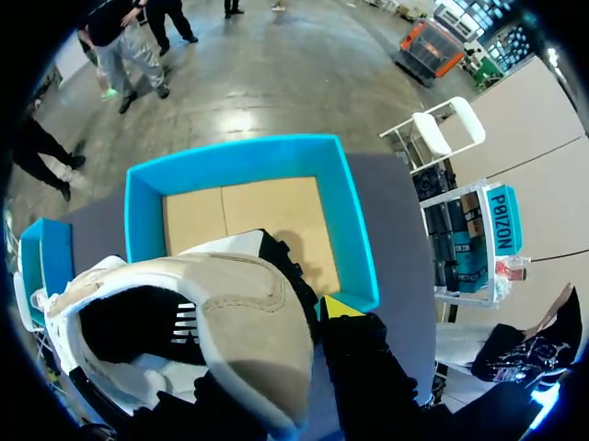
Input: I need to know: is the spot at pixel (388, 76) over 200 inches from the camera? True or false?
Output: false
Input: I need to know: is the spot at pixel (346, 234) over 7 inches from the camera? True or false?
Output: true
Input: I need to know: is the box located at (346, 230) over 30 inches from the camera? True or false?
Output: false
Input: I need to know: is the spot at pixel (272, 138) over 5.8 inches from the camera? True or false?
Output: true
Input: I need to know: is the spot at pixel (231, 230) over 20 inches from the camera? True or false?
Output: false
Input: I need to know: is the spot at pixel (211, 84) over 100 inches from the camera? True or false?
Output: false
